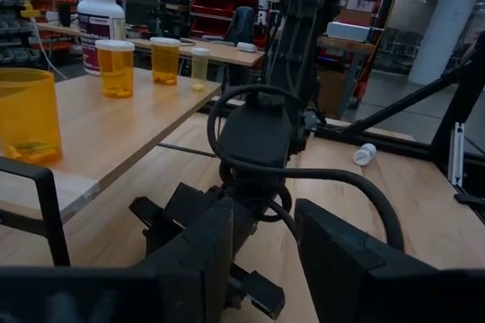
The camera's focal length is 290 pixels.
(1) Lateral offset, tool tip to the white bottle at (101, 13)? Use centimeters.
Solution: Left 21 cm.
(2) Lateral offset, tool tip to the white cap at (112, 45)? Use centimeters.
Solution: Left 17 cm.
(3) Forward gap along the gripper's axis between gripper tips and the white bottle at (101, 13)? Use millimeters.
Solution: 366 mm.
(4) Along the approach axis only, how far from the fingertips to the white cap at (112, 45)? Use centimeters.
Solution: 28 cm.
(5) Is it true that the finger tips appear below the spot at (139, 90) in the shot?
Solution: Yes.
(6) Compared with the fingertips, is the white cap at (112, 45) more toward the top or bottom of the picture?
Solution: Top.
